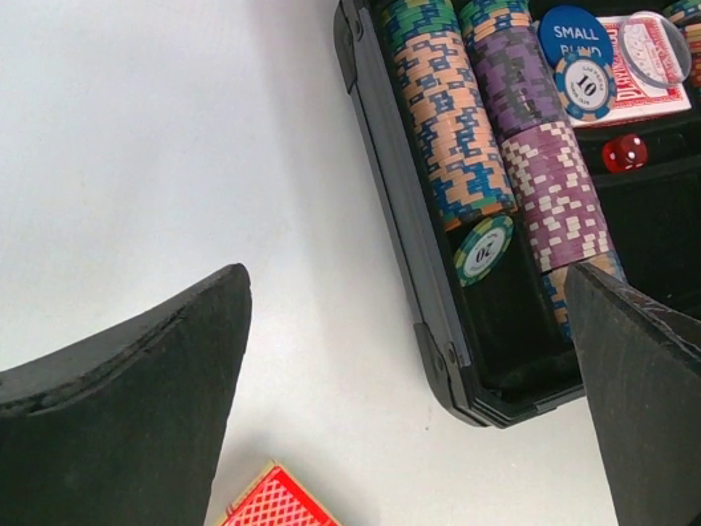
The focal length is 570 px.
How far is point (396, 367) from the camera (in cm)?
26.5
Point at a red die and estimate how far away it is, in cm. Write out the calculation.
Pixel: (624, 150)
Edge pixels: (604, 159), (645, 147)
Apparent span = √((645 - 604)² + (159 - 147)²) = 43 px
Real span ≈ 2.3 cm
Depth = focal length · real span / apparent span = 570 · 2.3 / 43 = 30.5 cm
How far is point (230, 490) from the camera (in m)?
0.23
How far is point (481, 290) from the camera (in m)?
0.28
